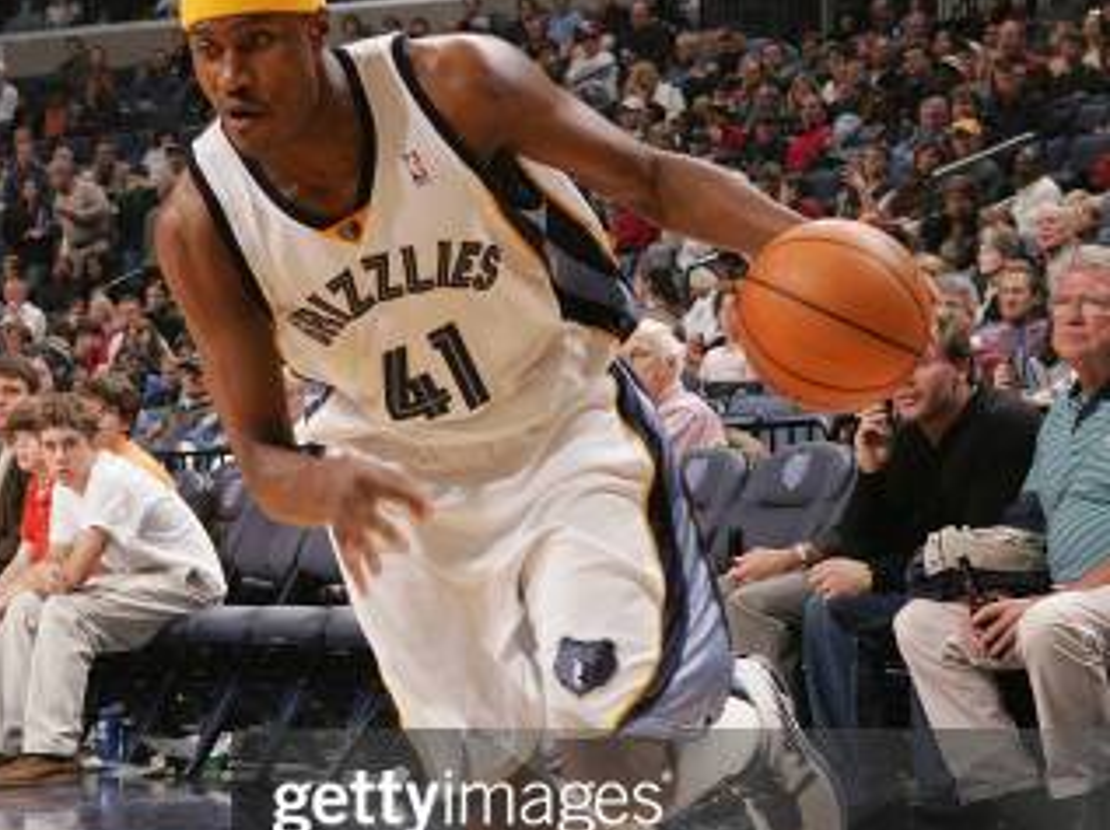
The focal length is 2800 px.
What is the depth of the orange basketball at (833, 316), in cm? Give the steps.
Edge pixels: (731, 316), (935, 316)
Physical size ≈ 28.1 cm
Size in pixels = 935 − 731 = 204 px
Depth = focal length × physical size ÷ size in pixels = 2800 × 28.1 ÷ 204 = 385.7 cm
